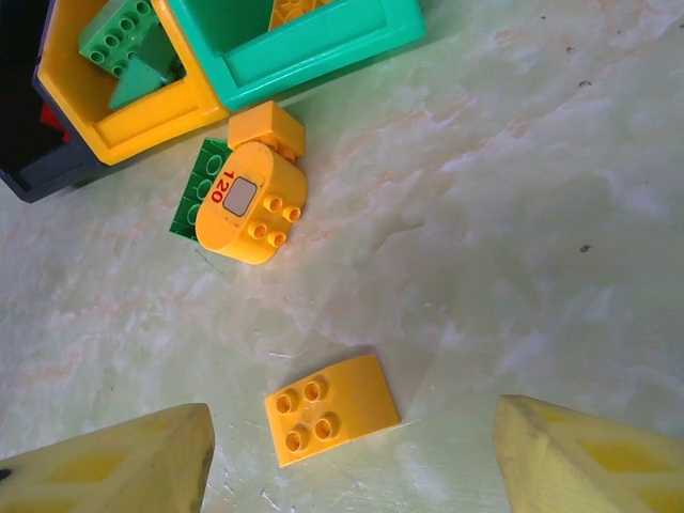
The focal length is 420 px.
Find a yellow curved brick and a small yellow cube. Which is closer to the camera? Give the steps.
Yellow curved brick: at (330, 409), depth ≈ 17.6 cm
Small yellow cube: at (266, 128), depth ≈ 22.0 cm
Compare the depths: 17.6 < 22.0
Answer: yellow curved brick
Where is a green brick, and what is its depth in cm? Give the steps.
Position in the image: (193, 187)
Edge pixels: (182, 235), (218, 139)
Span in the image = √((218 − 182)² + (235 − 139)²) = 103 px
True span ≈ 6.3 cm
Depth = focal length × true span ÷ span in the image = 420 × 6.3 ÷ 103 = 25.7 cm
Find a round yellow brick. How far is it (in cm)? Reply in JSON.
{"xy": [251, 203], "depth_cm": 21.2}
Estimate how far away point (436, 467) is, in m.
0.168
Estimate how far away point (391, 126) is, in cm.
21.8
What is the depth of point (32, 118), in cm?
36.6
